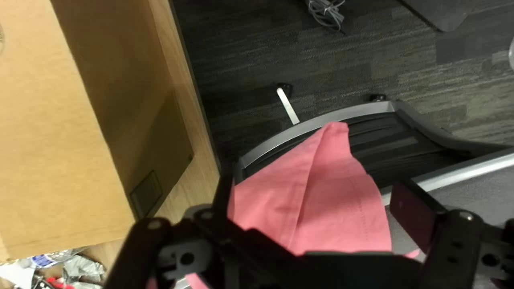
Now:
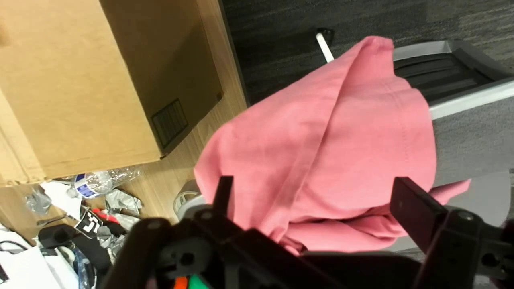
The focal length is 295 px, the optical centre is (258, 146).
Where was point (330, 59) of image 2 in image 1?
[290, 111]
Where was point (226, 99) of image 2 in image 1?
[196, 159]
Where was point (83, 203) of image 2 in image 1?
[36, 272]
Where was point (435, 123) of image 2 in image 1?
[387, 208]
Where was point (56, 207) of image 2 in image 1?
[3, 280]
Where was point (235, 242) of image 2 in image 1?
on the gripper
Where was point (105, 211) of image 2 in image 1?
[61, 280]
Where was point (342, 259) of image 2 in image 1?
on the gripper
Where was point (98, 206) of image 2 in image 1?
[53, 274]
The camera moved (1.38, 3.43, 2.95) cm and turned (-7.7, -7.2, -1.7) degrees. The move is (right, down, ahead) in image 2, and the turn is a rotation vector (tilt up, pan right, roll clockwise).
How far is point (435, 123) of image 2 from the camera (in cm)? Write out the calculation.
Match in image 1: (387, 208)
Lens distortion: small
Without the rotation = (387, 208) rotated by (7.7, 7.2, 1.7) degrees = (429, 175)
Disparity in y = 175 - 123 = 52 px
Pixels from centre = 175 - 146 = 29 px
Depth = (focal length * move down - pixels from centre * move ahead) / disparity = (295 * 3.43 - 29 * 2.95) / 52 = (1011.85 - 85.55) / 52 = 926.3 / 52 = 17.8 cm
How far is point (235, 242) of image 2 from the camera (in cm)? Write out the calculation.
Match in image 1: it moves with the camera, so can't triangulate
Depth by eye ~ 9.1 cm
